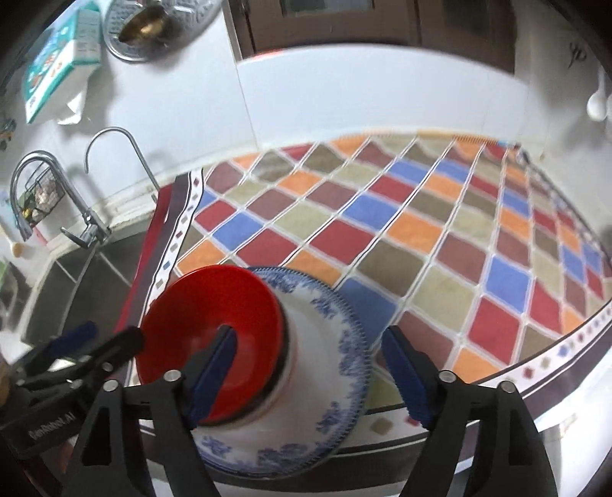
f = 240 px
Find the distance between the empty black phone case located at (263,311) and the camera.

No empty black phone case in view, so I can't say.

